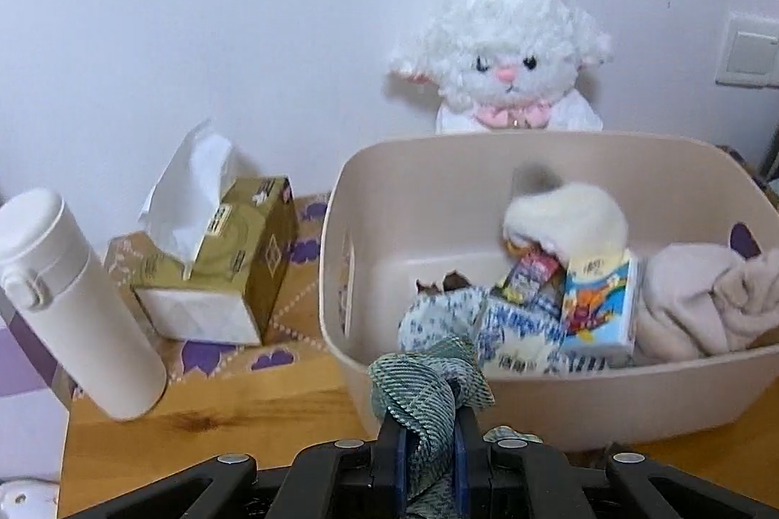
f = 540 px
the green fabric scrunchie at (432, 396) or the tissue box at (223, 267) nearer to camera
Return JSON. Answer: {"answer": "green fabric scrunchie"}
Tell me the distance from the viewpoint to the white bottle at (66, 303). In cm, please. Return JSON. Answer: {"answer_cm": 26}
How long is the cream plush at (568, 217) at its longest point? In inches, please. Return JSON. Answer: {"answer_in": 4}
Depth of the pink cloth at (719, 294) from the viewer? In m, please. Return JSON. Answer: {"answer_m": 0.30}
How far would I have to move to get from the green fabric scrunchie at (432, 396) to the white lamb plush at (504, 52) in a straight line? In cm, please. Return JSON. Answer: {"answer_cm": 30}
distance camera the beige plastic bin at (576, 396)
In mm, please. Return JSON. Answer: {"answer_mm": 254}
